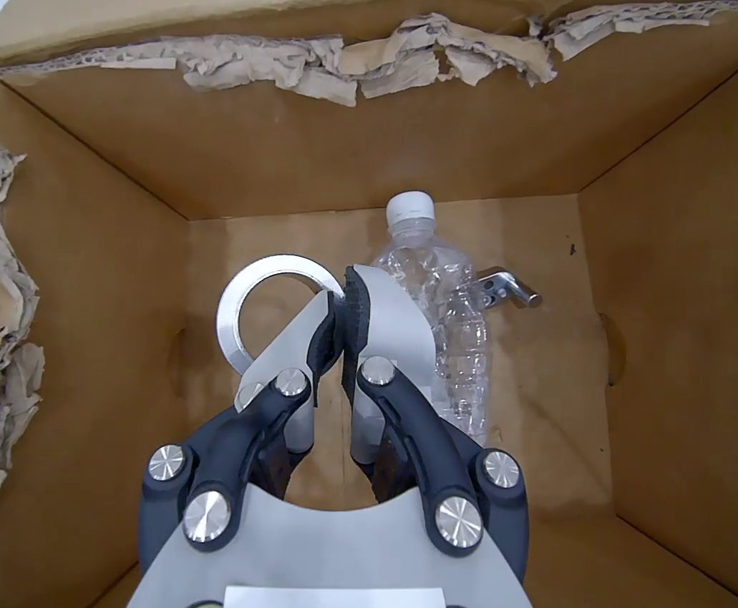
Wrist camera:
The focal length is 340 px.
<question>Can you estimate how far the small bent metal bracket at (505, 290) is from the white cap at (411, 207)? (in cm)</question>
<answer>~8.4 centimeters</answer>
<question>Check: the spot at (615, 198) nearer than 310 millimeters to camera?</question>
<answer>yep</answer>
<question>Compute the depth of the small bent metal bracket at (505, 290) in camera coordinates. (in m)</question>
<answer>~0.228 meters</answer>
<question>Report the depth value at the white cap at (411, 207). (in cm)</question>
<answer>~21.2 centimeters</answer>
